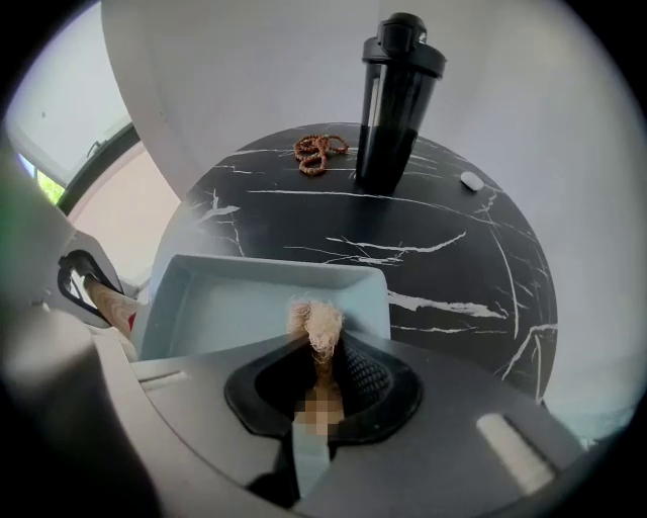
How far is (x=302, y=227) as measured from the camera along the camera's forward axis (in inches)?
7.05

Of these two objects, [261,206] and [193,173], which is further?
[193,173]

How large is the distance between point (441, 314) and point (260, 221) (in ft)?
0.757

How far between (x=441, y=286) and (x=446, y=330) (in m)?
0.045

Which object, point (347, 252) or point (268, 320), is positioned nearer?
point (268, 320)

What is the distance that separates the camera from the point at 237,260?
4.51 inches

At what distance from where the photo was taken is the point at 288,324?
0.400 ft

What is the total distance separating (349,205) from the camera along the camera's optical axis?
0.197 metres

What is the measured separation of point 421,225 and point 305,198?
161 mm

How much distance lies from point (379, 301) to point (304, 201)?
0.163 m

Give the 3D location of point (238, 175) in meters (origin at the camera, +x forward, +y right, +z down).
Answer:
(0.249, -0.164, -0.153)

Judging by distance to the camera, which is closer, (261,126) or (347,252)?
(347,252)

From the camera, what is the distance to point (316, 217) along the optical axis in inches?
7.37

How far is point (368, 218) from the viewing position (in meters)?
0.186

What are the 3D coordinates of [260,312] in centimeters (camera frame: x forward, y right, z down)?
(12.4, -5.6, 4.9)

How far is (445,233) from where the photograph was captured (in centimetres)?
17.5

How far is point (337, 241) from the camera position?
168 mm
